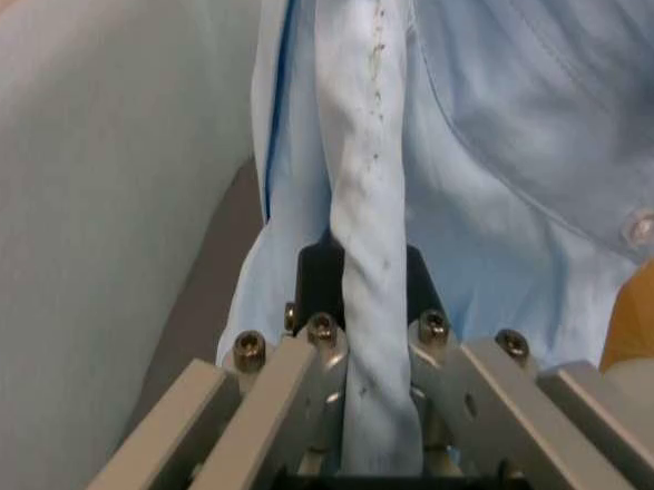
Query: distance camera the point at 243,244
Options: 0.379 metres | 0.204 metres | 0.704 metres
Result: 0.704 metres
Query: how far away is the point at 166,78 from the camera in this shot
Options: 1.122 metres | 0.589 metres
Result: 0.589 metres
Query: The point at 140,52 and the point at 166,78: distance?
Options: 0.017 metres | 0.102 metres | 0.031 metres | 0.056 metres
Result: 0.056 metres
